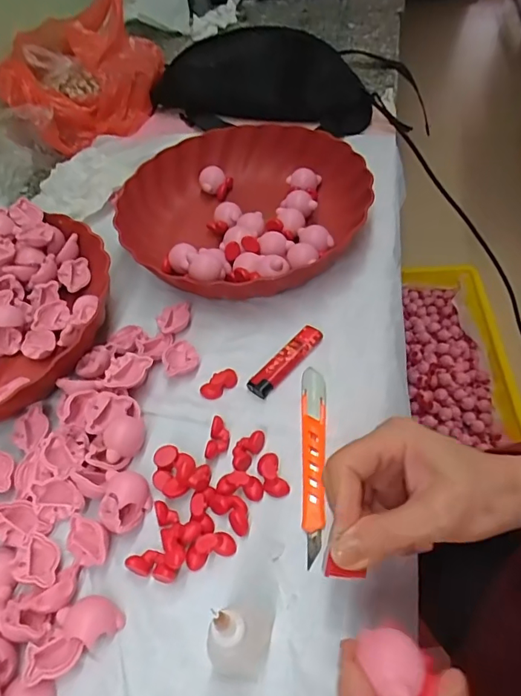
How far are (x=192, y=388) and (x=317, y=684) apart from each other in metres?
0.213

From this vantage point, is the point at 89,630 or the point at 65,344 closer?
the point at 89,630

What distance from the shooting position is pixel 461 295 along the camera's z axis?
4.197ft

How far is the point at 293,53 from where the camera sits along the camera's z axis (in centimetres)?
58.5

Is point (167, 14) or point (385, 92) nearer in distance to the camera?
point (385, 92)

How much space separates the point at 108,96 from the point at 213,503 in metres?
0.537

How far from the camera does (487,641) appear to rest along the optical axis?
34.6 centimetres

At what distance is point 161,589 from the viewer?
0.302 m

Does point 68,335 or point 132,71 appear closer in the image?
point 68,335

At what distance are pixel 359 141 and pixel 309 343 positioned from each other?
334 mm

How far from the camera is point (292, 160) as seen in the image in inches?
20.69

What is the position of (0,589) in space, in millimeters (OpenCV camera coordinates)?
(-161, 149, 299)

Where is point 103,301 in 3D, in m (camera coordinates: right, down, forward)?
(-0.145, -0.043, 0.448)

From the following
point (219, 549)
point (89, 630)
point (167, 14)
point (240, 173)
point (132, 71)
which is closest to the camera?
point (89, 630)

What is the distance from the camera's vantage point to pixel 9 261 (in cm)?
43.7

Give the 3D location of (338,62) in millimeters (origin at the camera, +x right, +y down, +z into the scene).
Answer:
(94, -343, 582)

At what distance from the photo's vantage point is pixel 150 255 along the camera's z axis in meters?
0.482

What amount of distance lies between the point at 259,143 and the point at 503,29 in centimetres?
215.8

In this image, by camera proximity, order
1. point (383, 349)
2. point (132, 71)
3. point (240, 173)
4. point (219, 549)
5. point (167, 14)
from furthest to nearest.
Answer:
point (167, 14), point (132, 71), point (240, 173), point (383, 349), point (219, 549)

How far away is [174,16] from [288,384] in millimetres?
771

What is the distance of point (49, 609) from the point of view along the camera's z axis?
0.941ft

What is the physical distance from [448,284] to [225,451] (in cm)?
111.4

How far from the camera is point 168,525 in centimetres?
31.9
